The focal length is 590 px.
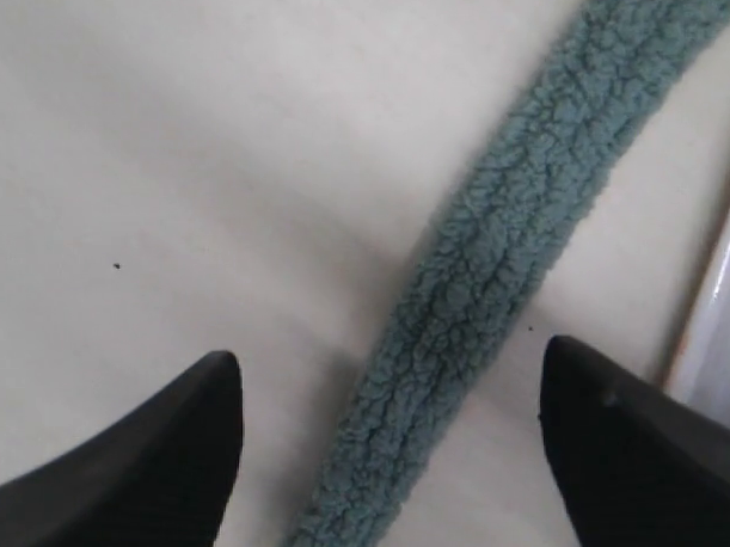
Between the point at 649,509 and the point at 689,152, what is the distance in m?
0.125

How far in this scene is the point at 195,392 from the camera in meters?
0.097

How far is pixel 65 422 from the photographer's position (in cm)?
19.0

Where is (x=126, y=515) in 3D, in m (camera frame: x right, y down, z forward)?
(-0.027, 0.028, 0.070)

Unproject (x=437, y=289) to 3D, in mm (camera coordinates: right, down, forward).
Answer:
(21, 5, 173)

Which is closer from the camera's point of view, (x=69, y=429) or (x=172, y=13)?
(x=172, y=13)

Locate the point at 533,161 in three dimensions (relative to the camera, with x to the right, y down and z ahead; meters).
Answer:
(0.047, -0.031, 0.164)

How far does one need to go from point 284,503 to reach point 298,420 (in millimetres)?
28

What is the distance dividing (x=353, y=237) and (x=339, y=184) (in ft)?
0.053

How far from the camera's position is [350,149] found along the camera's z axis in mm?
171

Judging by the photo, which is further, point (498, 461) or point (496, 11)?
point (498, 461)

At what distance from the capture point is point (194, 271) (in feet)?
0.589

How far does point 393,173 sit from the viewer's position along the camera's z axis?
172 millimetres

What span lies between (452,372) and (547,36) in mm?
101

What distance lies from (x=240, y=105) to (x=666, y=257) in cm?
13.2

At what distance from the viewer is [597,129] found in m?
0.160

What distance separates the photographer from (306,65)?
0.168m

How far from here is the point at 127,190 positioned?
176 mm

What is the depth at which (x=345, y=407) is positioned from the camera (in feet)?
0.602

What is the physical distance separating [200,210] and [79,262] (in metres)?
0.041
